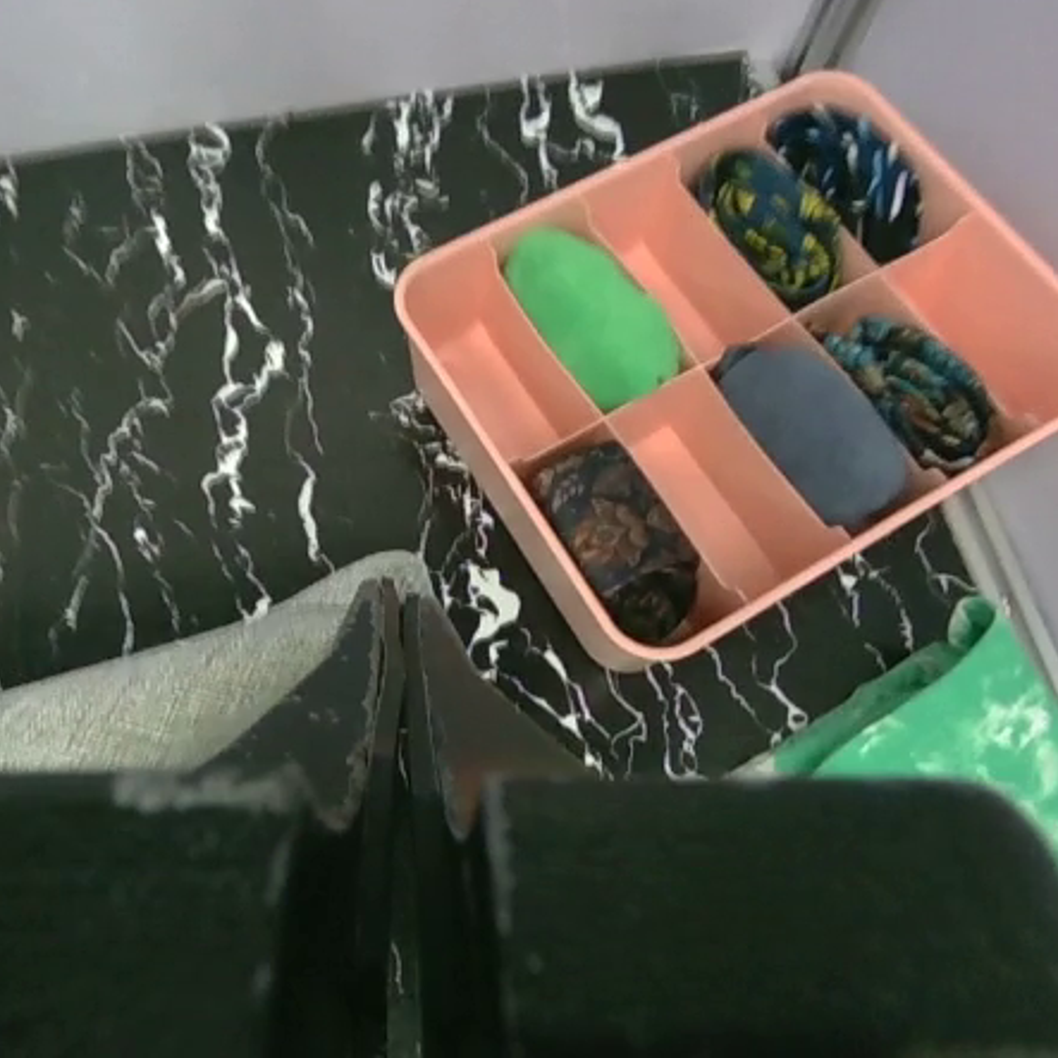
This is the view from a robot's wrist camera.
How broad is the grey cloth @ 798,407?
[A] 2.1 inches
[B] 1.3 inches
[A]
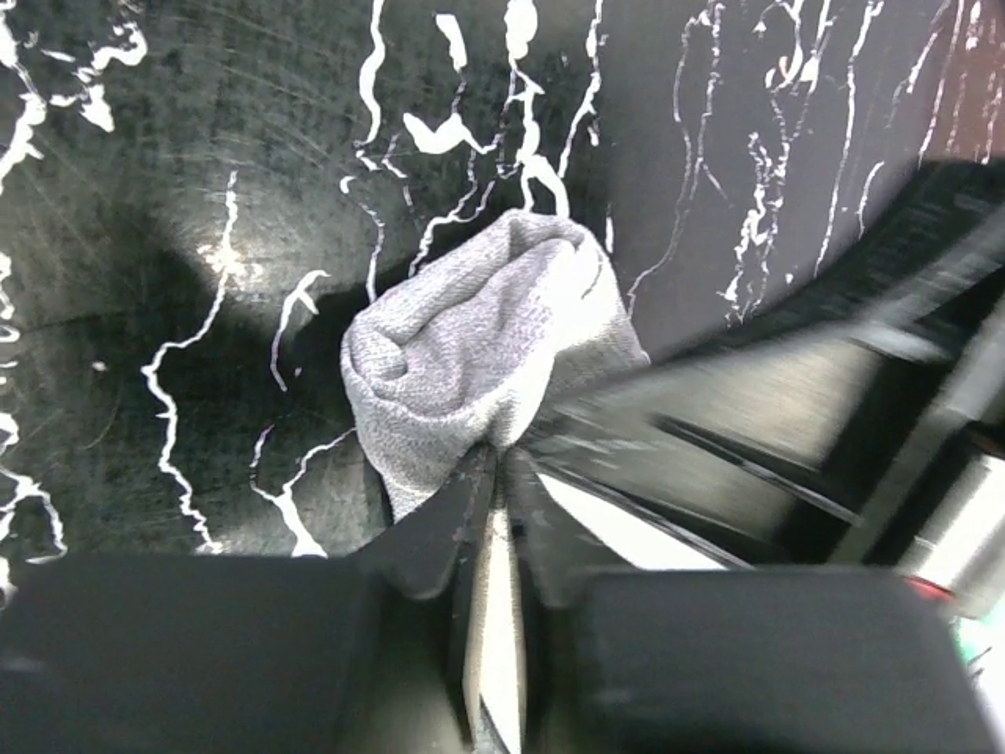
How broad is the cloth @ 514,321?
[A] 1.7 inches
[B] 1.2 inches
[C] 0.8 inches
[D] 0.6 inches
[A]
